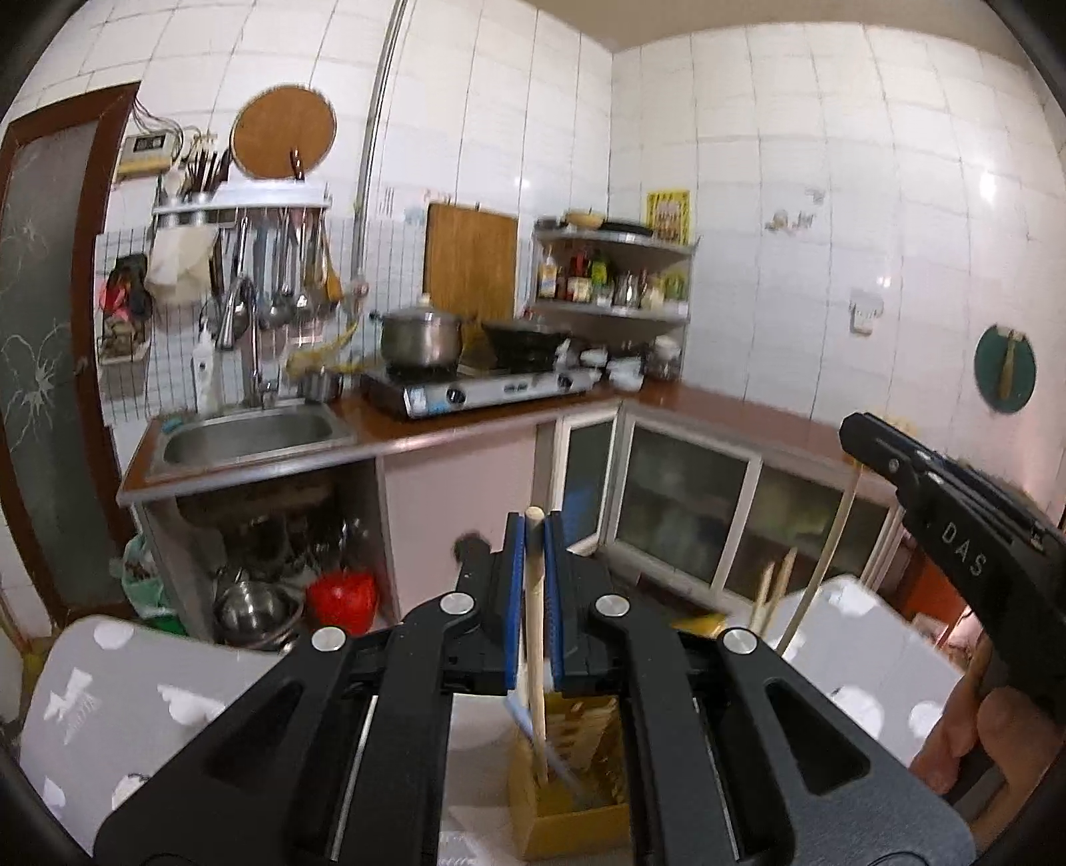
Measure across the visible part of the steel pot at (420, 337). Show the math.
Physical span: about 25.0 cm
Opposite edges: (380, 348), (462, 322)
Apparent span = sqrt((462 - 380)^2 + (348 - 322)^2) = 86 px
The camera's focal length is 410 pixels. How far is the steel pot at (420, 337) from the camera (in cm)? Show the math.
Depth = focal length * physical span / apparent span = 410 * 25.0 / 86 = 119.2 cm
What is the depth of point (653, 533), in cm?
151.6
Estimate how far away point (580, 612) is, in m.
0.080
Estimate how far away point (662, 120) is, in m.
1.646
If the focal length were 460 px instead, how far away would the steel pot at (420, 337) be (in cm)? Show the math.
Depth = focal length * physical span / apparent span = 460 * 25.0 / 86 = 133.7 cm
